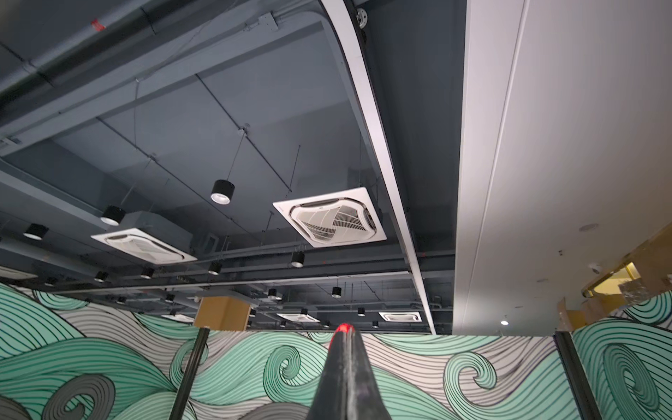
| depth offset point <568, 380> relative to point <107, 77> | -1.06m |
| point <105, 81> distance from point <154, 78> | 0.31m |
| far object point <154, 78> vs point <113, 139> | Point <113, 139> |
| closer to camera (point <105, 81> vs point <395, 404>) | Point <395, 404> |
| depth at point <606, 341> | 0.58m |
